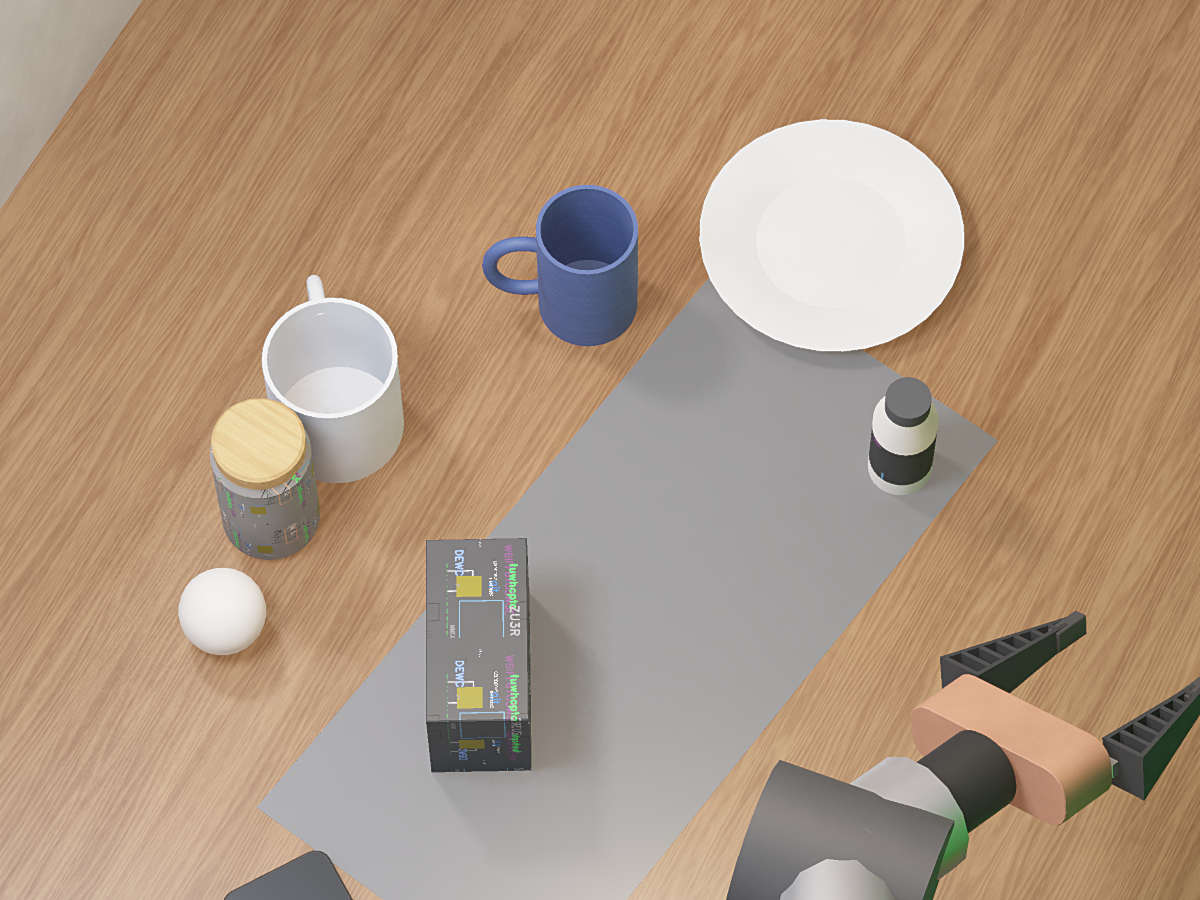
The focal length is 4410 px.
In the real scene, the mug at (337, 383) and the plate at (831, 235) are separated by 0.35m, point to point.
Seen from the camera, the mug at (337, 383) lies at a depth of 2.96m.
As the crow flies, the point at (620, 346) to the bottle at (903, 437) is 0.23m.
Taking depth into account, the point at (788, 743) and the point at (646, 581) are 0.15m apart.
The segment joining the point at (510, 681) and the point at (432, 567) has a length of 0.09m.
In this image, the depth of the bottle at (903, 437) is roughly 2.86m.
